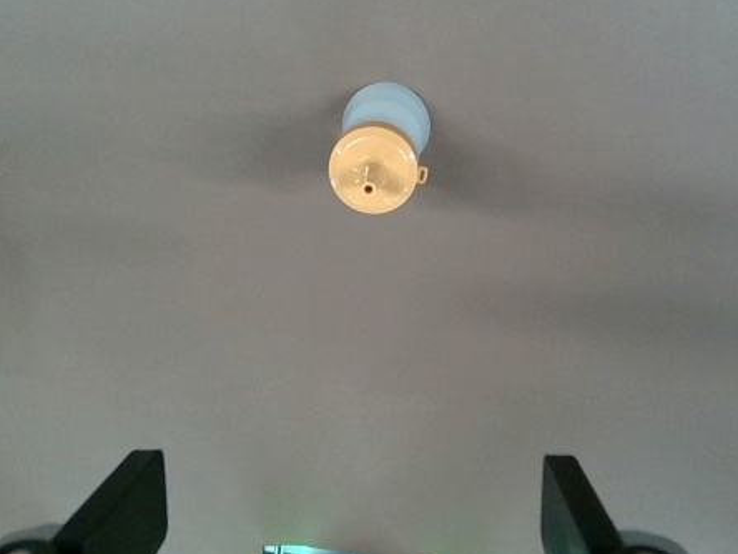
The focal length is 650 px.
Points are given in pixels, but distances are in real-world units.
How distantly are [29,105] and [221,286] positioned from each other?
0.717ft

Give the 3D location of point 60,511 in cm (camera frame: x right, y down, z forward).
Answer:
(-32.2, 24.5, 70.4)

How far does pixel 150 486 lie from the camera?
14.9 cm

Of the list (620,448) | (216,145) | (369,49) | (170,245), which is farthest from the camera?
(620,448)

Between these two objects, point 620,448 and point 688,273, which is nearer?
point 688,273

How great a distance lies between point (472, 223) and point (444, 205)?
1.16 inches

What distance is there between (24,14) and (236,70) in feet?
0.566

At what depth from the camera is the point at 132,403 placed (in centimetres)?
64.5

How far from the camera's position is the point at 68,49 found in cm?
51.4

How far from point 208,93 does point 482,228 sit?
0.254m

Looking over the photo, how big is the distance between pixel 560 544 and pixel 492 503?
56.6 cm

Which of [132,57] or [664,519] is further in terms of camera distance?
[664,519]

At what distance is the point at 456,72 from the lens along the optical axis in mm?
499

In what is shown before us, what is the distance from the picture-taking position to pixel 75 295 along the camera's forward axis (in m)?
0.602

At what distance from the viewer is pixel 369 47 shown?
0.496 m

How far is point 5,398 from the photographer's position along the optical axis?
65.2 centimetres

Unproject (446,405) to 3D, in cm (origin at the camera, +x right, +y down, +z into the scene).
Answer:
(7.5, 12.2, 62.1)

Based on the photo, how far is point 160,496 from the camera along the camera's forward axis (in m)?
0.158

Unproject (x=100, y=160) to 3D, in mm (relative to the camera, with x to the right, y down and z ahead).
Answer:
(-227, -99, 549)

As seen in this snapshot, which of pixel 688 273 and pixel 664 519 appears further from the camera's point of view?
pixel 664 519

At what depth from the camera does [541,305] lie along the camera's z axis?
1.880 ft

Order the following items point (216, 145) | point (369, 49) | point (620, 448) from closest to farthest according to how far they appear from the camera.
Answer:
point (369, 49) → point (216, 145) → point (620, 448)

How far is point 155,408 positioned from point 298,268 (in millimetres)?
210
